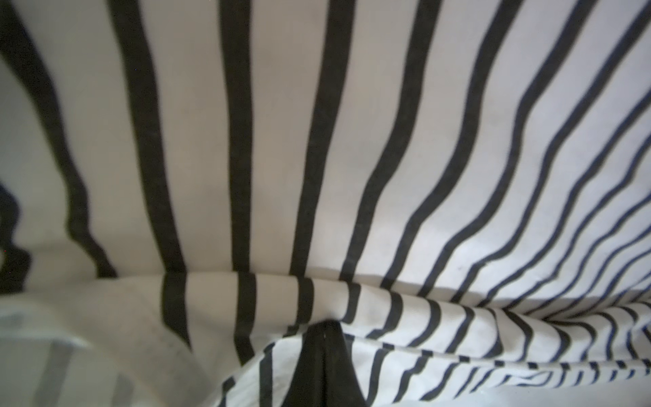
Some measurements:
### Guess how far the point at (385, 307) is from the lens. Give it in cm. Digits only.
10.4

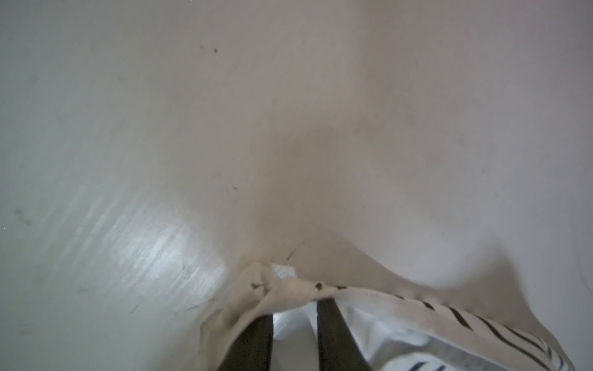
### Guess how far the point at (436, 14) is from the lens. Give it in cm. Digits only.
8.0

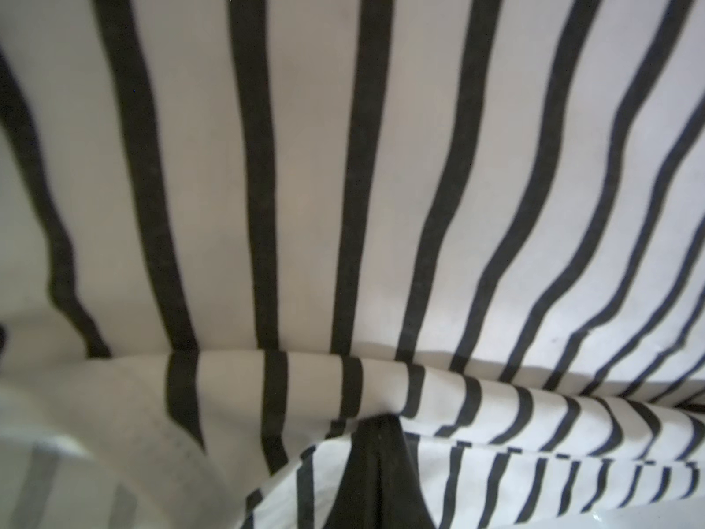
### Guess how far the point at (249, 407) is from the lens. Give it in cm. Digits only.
8.6

